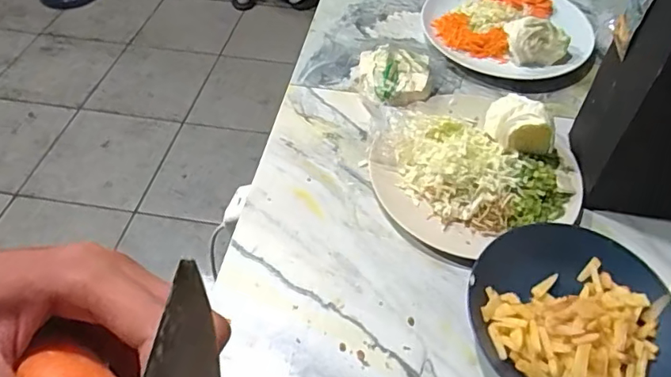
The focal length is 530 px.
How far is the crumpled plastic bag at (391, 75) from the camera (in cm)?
75.3
